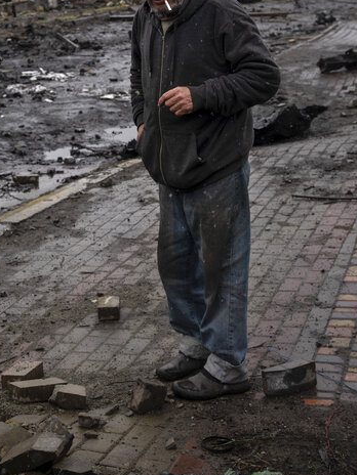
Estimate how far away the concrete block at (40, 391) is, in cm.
427.7
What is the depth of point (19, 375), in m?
4.410
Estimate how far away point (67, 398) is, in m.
4.176
